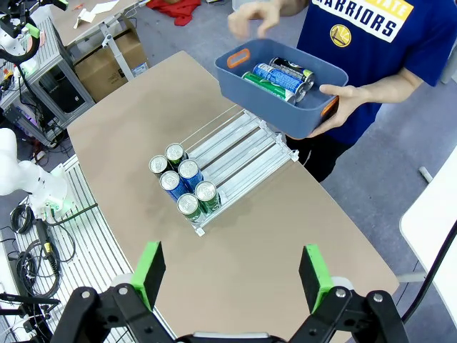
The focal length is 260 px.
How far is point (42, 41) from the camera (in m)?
1.438
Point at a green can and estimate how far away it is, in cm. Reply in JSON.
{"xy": [207, 193], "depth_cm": 60.9}
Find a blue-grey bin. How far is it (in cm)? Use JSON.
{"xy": [298, 119], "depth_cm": 48.6}
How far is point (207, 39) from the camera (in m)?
2.229
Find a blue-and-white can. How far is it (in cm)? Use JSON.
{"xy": [191, 174], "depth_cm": 62.8}
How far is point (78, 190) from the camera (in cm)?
94.4
